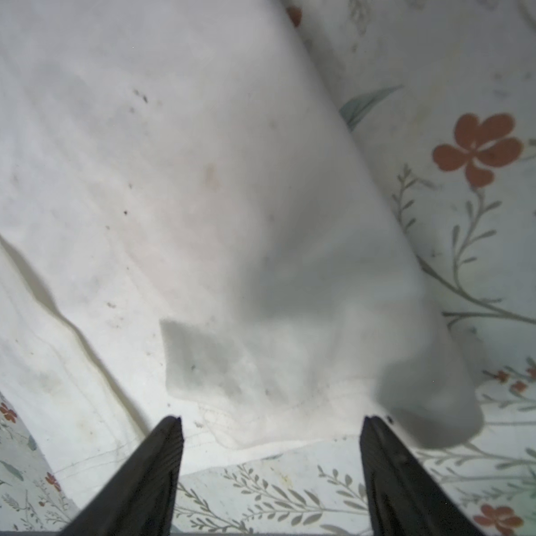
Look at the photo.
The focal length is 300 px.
[request] How far off is the cloth at (x=159, y=255) from whoever took this picture, in mm?
[reply] ~126 mm
[request] How much up or down, in end-effector terms, separates the jaws' aim from the cloth at (x=159, y=255), in mm?
[reply] Up by 33 mm
[request] The cloth at (x=159, y=255) - right of the hand or not? (yes/no)
[reply] No
